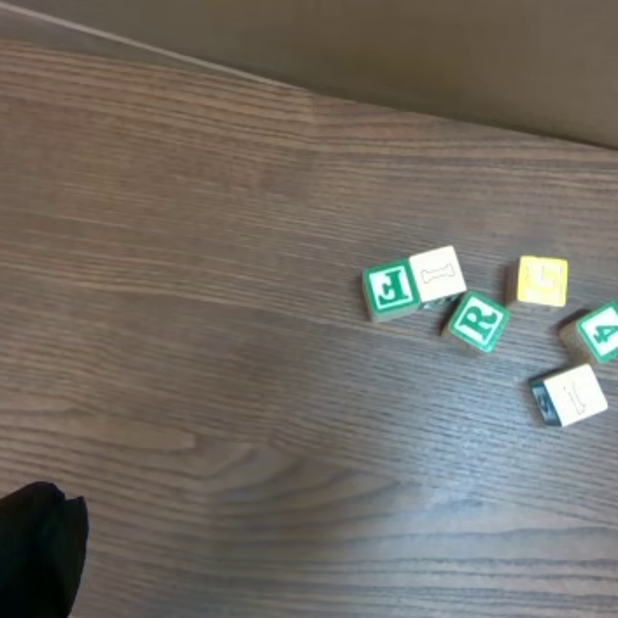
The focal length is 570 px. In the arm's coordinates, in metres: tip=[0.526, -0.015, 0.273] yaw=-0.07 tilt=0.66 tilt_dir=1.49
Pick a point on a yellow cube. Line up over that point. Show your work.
Yellow cube: pixel (538, 279)
Spot straight below the gripper: (340, 458)
Gap right in the image ≈ 0.124 m
Gap up in the image ≈ 0.111 m
Image right, in the arm's axes = (cos(yaw), sin(yaw)) = (cos(-0.07), sin(-0.07)) = (0.998, -0.070)
Image up, in the arm's axes = (-sin(yaw), cos(yaw)) = (0.070, 0.998)
Move = gap right × image right + gap up × image up = 0.124 × (0.998, -0.070) + 0.111 × (0.070, 0.998) = (0.132, 0.102) m
Goal = tip + move = (0.526, -0.015) + (0.132, 0.102) = (0.658, 0.087) m
Distance to move = √(0.132² + 0.102²) = 0.167 m
Lined up to begin with (within 0.02 m)? 0.167 ≥ 0.02, so no
